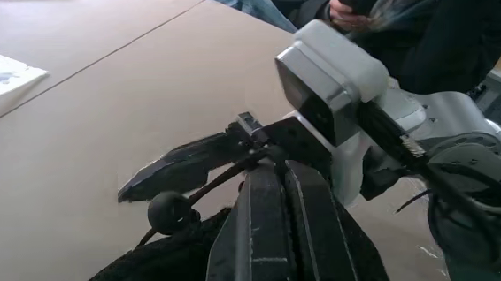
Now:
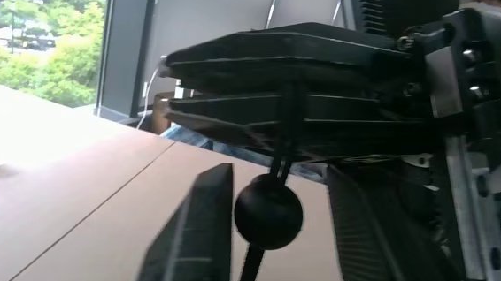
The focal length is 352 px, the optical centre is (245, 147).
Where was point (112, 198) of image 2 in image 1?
[156, 29]
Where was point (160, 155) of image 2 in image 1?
[194, 6]
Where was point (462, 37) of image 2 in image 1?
moved
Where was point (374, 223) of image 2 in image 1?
on the gripper
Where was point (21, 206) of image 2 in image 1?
[83, 22]
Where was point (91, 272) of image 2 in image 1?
[144, 71]
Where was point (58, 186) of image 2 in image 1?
[110, 13]
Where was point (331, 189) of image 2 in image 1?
on the gripper
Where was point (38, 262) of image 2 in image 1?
[104, 58]
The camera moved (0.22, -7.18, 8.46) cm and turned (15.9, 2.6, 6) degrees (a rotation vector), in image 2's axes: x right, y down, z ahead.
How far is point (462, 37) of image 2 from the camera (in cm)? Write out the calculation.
Same point in image 1: it moved, so can't triangulate
Depth by eye: about 9.1 cm
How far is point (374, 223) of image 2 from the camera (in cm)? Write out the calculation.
Same point in image 1: it moves with the camera, so can't triangulate
Depth by eye: about 6.7 cm
